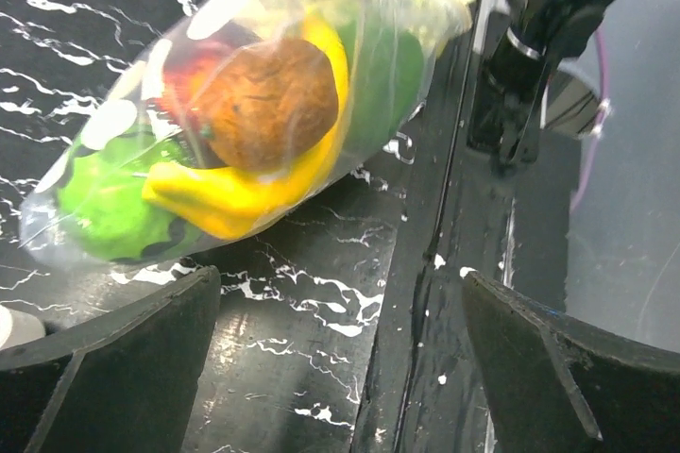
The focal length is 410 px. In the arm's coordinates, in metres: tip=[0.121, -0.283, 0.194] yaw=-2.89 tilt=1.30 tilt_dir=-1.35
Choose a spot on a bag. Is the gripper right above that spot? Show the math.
Bag: at (122, 123)
Where the gripper would land: (315, 350)
Gap right in the image ≈ -0.101 m
Gap up in the image ≈ 0.079 m
Image right, in the arm's axes = (cos(yaw), sin(yaw)) = (cos(-2.89), sin(-2.89)) = (-0.969, -0.249)
Image up, in the arm's axes = (-sin(yaw), cos(yaw)) = (0.249, -0.969)
Move = gap right × image right + gap up × image up = -0.101 × (-0.969, -0.249) + 0.079 × (0.249, -0.969) = (0.118, -0.051) m
New position = tip + move = (0.121, -0.283) + (0.118, -0.051) = (0.239, -0.334) m
Length of the move = √(0.118² + (-0.051)²) = 0.129 m
Lined up (within 0.02 m)? 0.129 ≥ 0.02, so no
